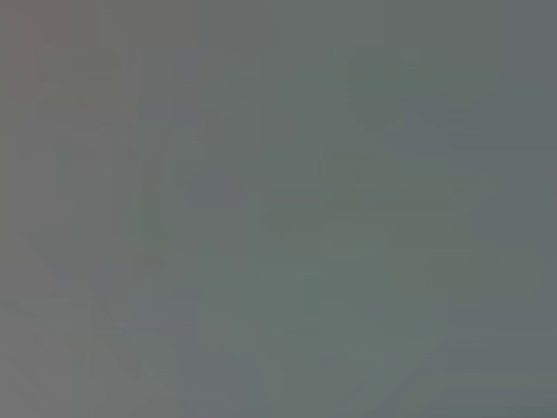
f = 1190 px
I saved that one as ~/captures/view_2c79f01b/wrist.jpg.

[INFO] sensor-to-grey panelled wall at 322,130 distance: 43.0 centimetres
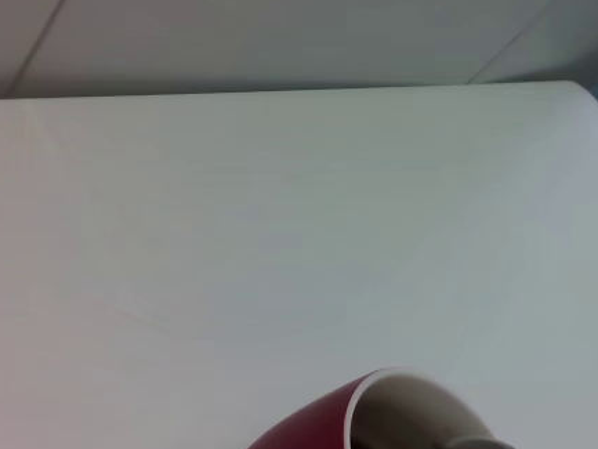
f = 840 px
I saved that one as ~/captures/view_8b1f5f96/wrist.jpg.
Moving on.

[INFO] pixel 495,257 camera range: 55.4 centimetres
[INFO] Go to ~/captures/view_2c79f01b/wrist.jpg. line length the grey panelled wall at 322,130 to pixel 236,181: 3.6 centimetres
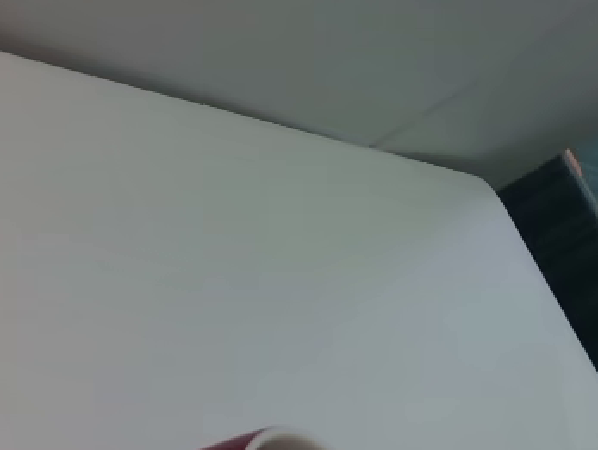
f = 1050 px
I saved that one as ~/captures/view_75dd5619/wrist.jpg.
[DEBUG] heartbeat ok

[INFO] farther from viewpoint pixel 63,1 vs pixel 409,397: pixel 409,397
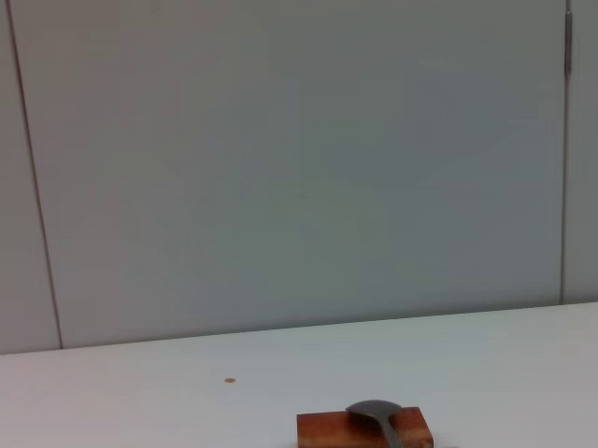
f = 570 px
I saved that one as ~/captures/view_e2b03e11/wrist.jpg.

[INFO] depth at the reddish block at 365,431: 25.9 centimetres
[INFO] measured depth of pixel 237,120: 41.8 centimetres
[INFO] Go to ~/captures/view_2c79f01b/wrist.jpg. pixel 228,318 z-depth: 44.1 centimetres
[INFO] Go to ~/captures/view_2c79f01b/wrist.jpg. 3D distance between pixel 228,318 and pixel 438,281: 7.9 centimetres
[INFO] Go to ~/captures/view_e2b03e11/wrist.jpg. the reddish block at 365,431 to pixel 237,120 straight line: 24.5 centimetres
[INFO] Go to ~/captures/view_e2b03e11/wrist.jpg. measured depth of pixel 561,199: 45.1 centimetres
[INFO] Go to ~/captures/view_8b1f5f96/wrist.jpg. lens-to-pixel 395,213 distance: 51.6 centimetres
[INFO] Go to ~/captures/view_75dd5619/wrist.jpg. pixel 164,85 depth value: 52.8 centimetres
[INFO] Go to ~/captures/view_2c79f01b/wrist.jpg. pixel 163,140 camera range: 42.9 centimetres
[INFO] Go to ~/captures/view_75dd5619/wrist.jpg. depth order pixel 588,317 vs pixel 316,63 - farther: pixel 588,317
